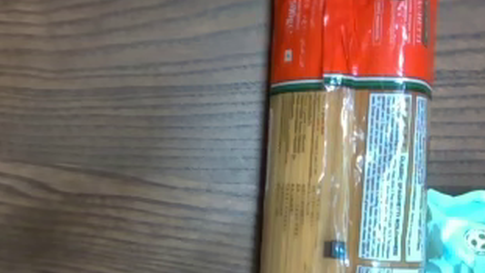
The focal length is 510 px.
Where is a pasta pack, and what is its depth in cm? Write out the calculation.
Pixel: (345, 206)
Edge pixels: (262, 205), (425, 213)
Size in pixels = √((425 - 262)² + (213 - 205)²) = 163 px
Actual size ≈ 7.4 cm
Distance from the camera = focal length · actual size / size in pixels = 510 · 7.4 / 163 = 23.2 cm
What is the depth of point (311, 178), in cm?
23.3
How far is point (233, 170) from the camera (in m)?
0.272
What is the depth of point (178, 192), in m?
0.271
